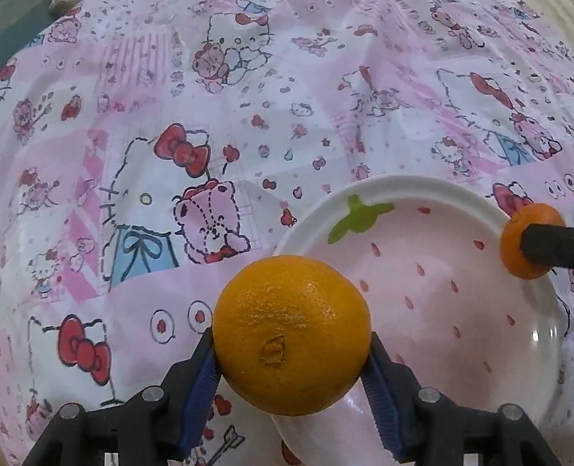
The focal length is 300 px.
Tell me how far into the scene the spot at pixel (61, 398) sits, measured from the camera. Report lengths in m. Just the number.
0.122
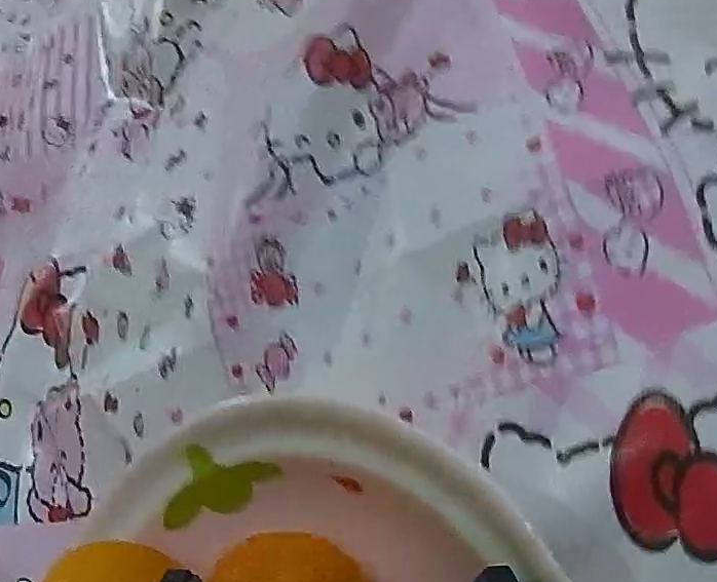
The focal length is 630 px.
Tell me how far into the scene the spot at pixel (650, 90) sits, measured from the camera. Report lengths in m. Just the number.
0.151
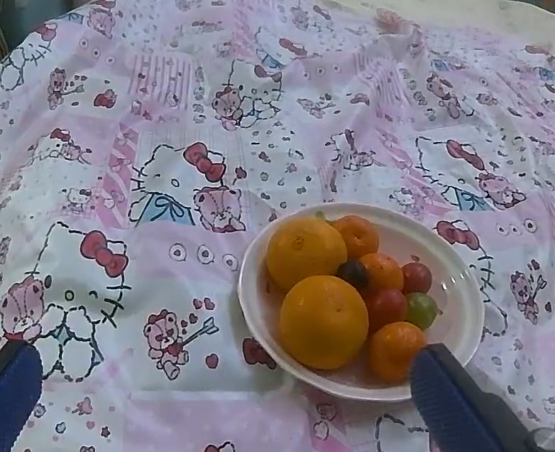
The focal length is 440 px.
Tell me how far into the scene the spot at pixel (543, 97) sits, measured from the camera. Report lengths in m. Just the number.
0.703
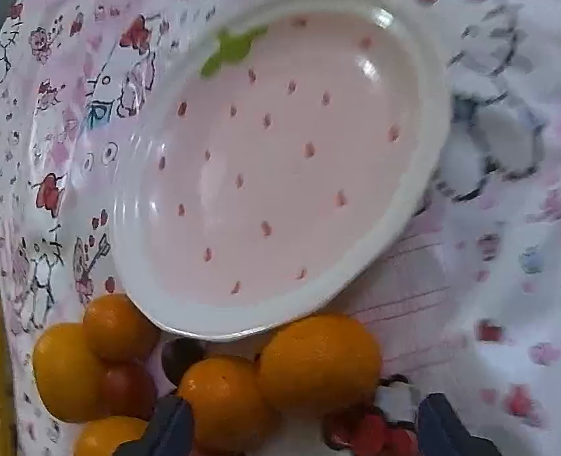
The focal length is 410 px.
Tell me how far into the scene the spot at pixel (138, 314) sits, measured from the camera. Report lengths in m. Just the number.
0.204
